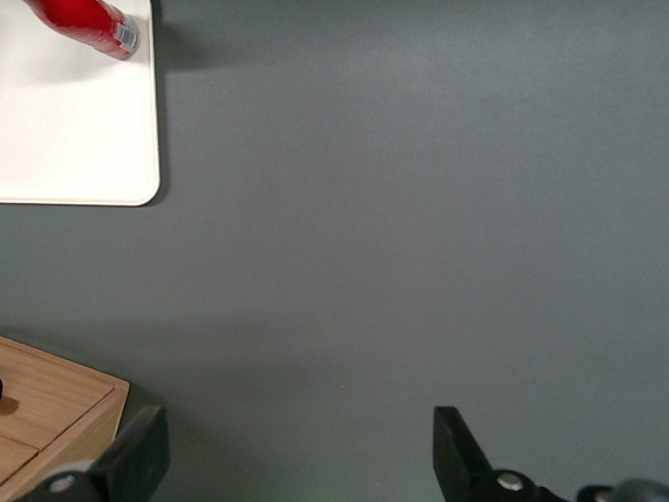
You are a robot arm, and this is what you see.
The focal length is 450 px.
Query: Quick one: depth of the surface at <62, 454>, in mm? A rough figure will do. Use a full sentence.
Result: Looking through the camera, the surface at <62, 454> is about 481 mm away.
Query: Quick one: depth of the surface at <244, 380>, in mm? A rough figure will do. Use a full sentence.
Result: Looking through the camera, the surface at <244, 380> is about 605 mm away.
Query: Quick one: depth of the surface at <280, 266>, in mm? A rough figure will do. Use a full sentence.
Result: Looking through the camera, the surface at <280, 266> is about 579 mm away.
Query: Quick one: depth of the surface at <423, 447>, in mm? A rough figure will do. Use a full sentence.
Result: Looking through the camera, the surface at <423, 447> is about 620 mm away.
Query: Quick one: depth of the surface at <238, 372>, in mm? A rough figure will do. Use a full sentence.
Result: Looking through the camera, the surface at <238, 372> is about 603 mm away.
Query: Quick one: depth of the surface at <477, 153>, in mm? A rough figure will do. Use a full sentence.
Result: Looking through the camera, the surface at <477, 153> is about 554 mm away.
